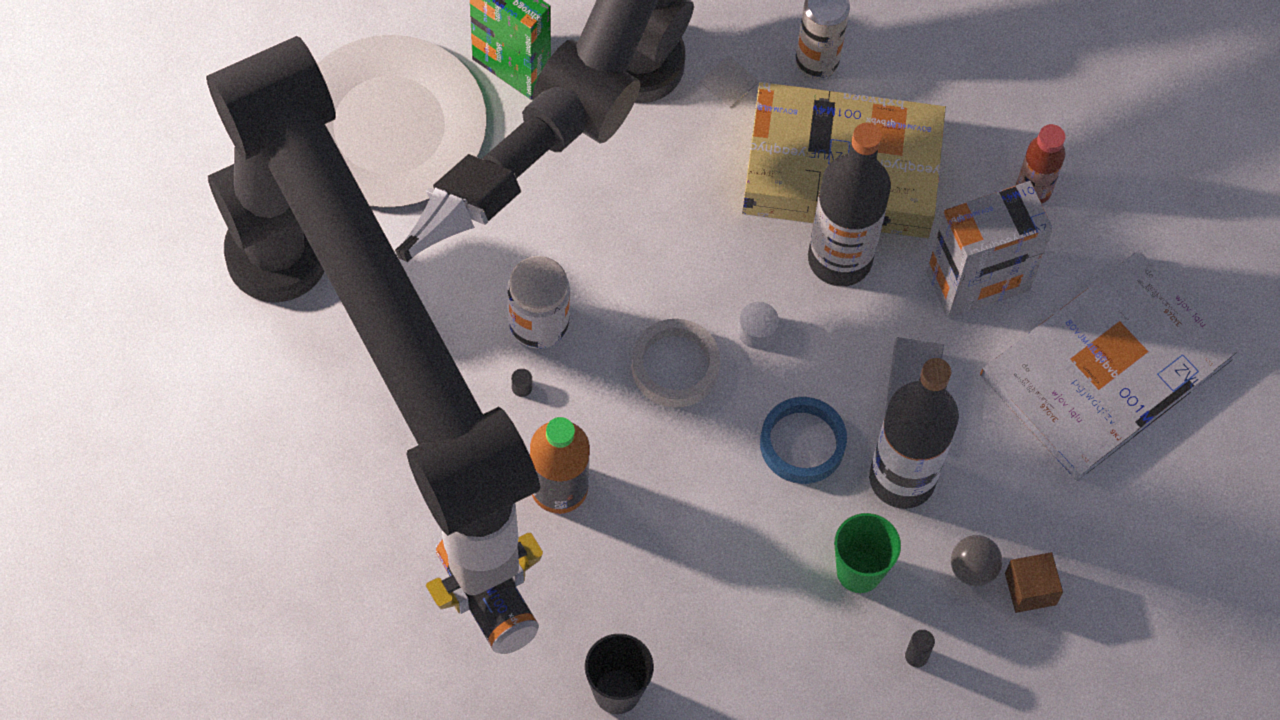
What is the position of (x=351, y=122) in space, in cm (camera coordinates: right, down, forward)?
(-33.8, -27.8, 337.6)

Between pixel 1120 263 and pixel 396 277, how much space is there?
98.1cm

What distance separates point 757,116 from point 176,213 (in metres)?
0.681

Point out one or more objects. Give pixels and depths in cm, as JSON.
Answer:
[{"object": "box", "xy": [824, 134], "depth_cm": 332.8}, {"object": "bottle", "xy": [915, 438], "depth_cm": 303.2}]

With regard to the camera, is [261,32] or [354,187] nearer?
[354,187]

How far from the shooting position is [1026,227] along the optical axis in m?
3.168

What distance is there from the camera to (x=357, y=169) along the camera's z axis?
3.350 meters

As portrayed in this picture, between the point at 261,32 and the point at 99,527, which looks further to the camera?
the point at 261,32

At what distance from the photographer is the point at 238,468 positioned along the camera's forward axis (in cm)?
320.3

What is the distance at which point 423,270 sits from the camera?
3.307 metres

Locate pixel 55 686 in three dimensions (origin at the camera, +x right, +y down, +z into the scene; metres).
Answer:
(-0.629, 0.351, 3.097)

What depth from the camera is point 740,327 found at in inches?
128.42

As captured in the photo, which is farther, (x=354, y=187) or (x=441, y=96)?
(x=441, y=96)

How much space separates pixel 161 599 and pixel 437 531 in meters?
0.309

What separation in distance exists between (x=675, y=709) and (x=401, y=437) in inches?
17.21

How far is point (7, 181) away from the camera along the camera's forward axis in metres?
3.336

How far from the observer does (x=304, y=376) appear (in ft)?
10.663

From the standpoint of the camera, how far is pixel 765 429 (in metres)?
3.216
